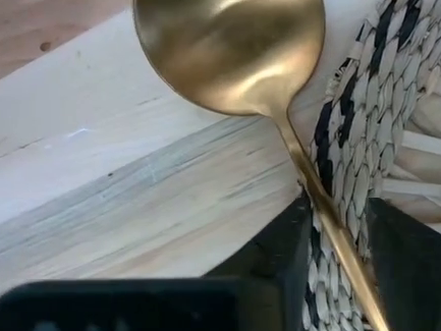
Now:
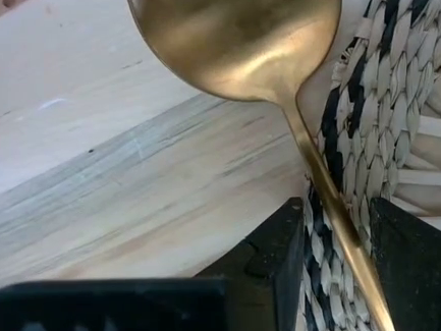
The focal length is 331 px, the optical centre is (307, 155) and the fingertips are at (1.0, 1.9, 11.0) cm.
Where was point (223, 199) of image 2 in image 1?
[227, 218]
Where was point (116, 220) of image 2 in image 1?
[131, 235]
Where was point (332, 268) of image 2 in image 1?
[319, 267]
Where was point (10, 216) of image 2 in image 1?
[35, 231]
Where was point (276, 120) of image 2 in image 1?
[274, 150]
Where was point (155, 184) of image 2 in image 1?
[166, 205]
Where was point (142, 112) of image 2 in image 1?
[156, 141]
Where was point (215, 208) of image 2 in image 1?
[220, 226]
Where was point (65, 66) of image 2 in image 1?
[90, 101]
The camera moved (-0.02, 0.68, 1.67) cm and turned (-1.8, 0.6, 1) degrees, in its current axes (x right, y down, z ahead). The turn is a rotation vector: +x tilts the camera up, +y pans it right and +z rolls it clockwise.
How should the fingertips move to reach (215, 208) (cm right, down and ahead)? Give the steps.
Match in image 1: (220, 226)
Lens distortion: small
Without the rotation = (220, 226) rotated by (1.8, -0.6, -1) degrees = (218, 217)
Shift in y = 217 − 208 = 9 px, too small to triangulate
Depth ≈ 10.9 cm
Right of the camera = (x − centre x) × depth ÷ focal length = (215 − 307) × 10.9 ÷ 331 = -3.0 cm
Down from the camera = (y − centre y) × depth ÷ focal length = (208 − 155) × 10.9 ÷ 331 = 1.7 cm
From the fingertips = (right, down, depth) − fingertips = (-3.0, 1.7, 10.9) − (1.0, 1.9, 11.0) = (-4.0, -0.2, -0.1) cm
Between the fingers? maybe
